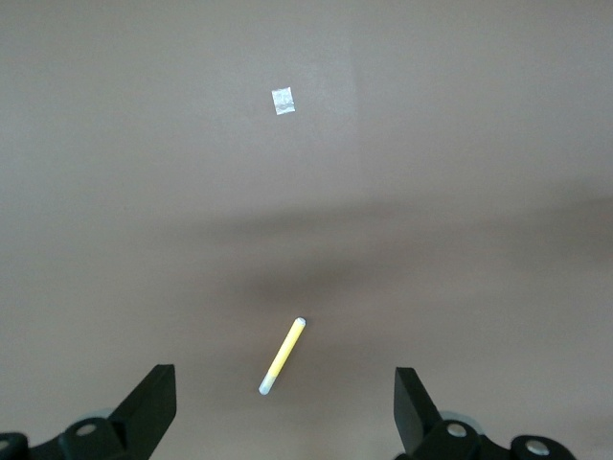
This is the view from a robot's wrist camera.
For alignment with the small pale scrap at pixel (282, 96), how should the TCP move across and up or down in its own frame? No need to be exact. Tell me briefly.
The gripper should go 2 cm left and 21 cm up.
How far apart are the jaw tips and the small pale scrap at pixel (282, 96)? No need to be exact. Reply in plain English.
Distance from the fingertips to the small pale scrap at pixel (282, 96): 38 cm.
